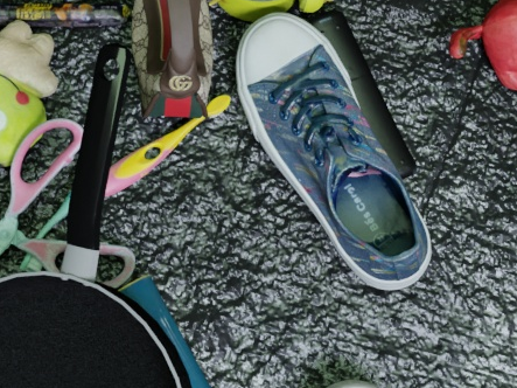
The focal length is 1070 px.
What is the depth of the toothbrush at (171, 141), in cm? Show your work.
Opposite edges: (106, 185), (230, 103)
Actual size across the line of sight ≈ 11.7 cm
Apparent size = √((230 − 106)² + (185 − 103)²) = 149 px
Distance from the camera = focal length × actual size / apparent size = 1070 × 11.7 / 149 = 84.0 cm
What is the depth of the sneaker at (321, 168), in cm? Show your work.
Opposite edges: (260, 18), (396, 289)
Actual size across the line of sight ≈ 22.7 cm
Apparent size = √((396 − 260)² + (289 − 18)²) = 303 px
Distance from the camera = focal length × actual size / apparent size = 1070 × 22.7 / 303 = 80.2 cm
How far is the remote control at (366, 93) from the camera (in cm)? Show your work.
Opposite edges: (318, 11), (415, 172)
Actual size across the line of sight ≈ 15.0 cm
Apparent size = √((415 − 318)² + (172 − 11)²) = 188 px
Distance from the camera = focal length × actual size / apparent size = 1070 × 15.0 / 188 = 85.4 cm
